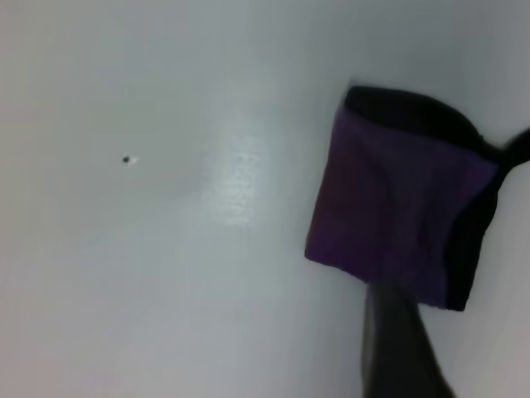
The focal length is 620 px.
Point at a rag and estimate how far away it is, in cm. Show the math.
Position in the image: (393, 211)
Opposite edges: (410, 294), (453, 108)
Apparent size = sqrt((453 - 410)^2 + (294 - 108)^2) = 191 px
Real size: about 11.9 cm
Depth = focal length * real size / apparent size = 620 * 11.9 / 191 = 38.6 cm
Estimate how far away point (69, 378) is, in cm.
42.9
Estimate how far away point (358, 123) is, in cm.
37.9
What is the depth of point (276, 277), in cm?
40.8
